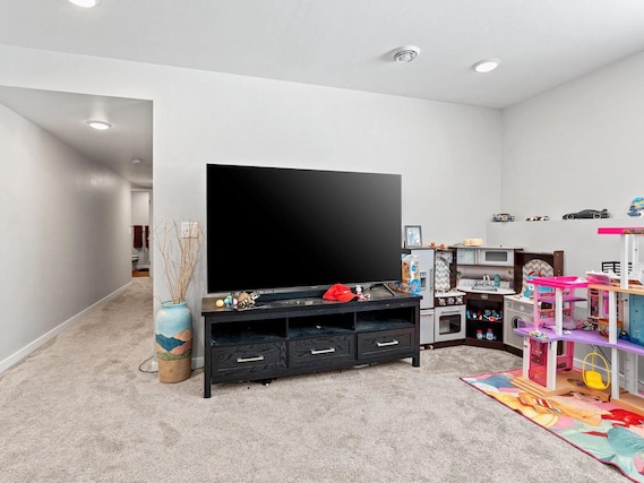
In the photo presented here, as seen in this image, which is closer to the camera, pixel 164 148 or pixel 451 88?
pixel 164 148

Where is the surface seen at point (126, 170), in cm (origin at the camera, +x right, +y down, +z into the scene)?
(-334, -121, 557)

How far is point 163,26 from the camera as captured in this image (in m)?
2.18

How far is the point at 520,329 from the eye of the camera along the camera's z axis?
8.50 feet

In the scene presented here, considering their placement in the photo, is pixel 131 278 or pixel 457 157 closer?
pixel 457 157

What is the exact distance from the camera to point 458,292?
11.1 feet

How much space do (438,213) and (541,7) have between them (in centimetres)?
193

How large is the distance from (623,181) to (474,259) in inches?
51.2

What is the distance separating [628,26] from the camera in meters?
2.33

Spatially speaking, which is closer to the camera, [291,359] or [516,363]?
[291,359]

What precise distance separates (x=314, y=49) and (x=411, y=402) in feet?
8.57

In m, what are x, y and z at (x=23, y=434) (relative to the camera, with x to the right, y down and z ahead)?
(-1.67, 1.08, 1.80)

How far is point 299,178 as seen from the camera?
8.85 feet

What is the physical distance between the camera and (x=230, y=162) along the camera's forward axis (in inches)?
113

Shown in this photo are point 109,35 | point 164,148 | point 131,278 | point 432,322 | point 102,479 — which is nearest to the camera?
point 102,479

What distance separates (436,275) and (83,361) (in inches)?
134

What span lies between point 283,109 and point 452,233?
2.20 m

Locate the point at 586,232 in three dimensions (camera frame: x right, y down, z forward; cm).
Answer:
(222, -8, 290)

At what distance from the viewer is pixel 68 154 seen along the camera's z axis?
12.9 ft

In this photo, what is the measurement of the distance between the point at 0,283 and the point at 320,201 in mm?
2694

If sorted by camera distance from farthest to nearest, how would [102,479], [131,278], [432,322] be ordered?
[131,278]
[432,322]
[102,479]

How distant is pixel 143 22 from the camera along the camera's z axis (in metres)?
2.12

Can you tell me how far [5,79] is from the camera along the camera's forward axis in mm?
2309
